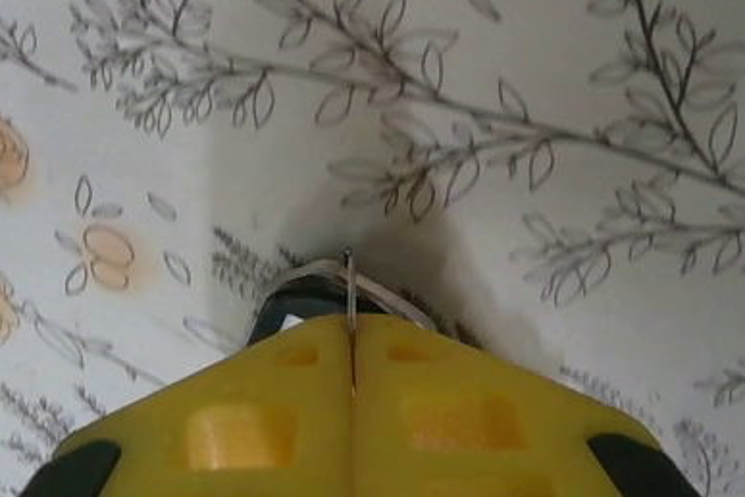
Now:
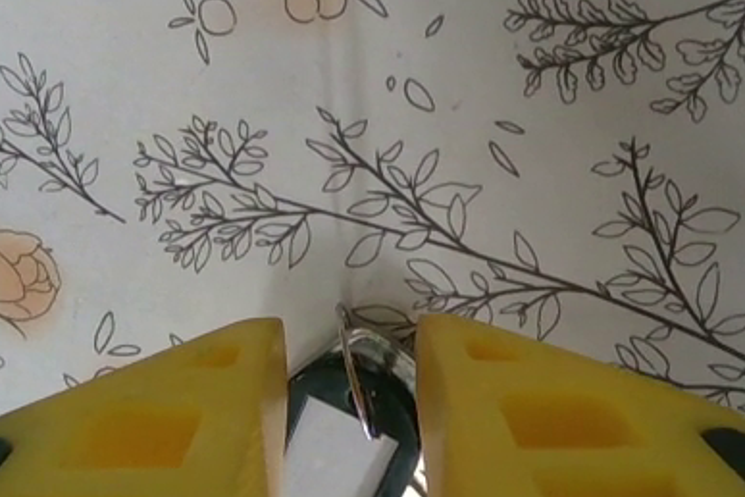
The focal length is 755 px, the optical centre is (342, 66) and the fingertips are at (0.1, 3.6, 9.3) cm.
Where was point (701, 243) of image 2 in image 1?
[718, 83]
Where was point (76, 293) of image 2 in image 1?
[46, 160]
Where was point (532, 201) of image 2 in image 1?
[518, 46]
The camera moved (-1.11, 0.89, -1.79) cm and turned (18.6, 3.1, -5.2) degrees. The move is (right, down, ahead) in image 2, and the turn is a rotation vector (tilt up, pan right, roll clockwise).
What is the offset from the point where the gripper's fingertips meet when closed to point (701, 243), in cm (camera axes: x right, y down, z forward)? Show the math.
In image 1: (718, 83)
Lens distortion: small
Without the rotation = (718, 83) rotated by (-18.6, -3.1, 5.2) degrees = (677, 370)
Parallax in y = 370 - 243 = 127 px
Pixels from centre = 370 - 66 = 304 px
Depth = (focal length · move down - pixels from centre · move ahead) / parallax = (755 · 0.89 - 304 · (-1.79)) / 127 = (671.95 - (-544.16)) / 127 = 1216.11 / 127 = 9.6 cm
Right of the camera = (x - centre x) · depth / focal length = (701 - 342) · 9.6 / 755 = 4.6 cm
Down from the camera = (y - centre y) · depth / focal length = (243 - 66) · 9.6 / 755 = 2.3 cm
From the fingertips = (right, down, depth) - fingertips = (4.6, 2.3, 9.6) - (0.1, 3.6, 9.3) = (4.5, -1.3, 0.3) cm
Between the fingers? maybe
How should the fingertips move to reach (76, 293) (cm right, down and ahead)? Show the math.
In image 1: (46, 160)
Lens distortion: small
Without the rotation = (46, 160) rotated by (-18.6, -3.1, 5.2) degrees = (-54, 401)
Parallax in x = -54 - 76 = -130 px
Pixels from centre = -54 - 342 = -396 px
Depth = (focal length · move right - pixels from centre · move ahead) / parallax = (755 · (-1.11) - (-396) · (-1.79)) / (-130) = (-838.05 - 708.84) / (-130) = -1546.89 / (-130) = 11.9 cm
Right of the camera = (x - centre x) · depth / focal length = (76 - 342) · 11.9 / 755 = -4.2 cm
Down from the camera = (y - centre y) · depth / focal length = (293 - 66) · 11.9 / 755 = 3.6 cm
From the fingertips = (right, down, depth) - fingertips = (-4.2, 3.6, 11.9) - (0.1, 3.6, 9.3) = (-4.3, 0.0, 2.6) cm
Between the fingers? no
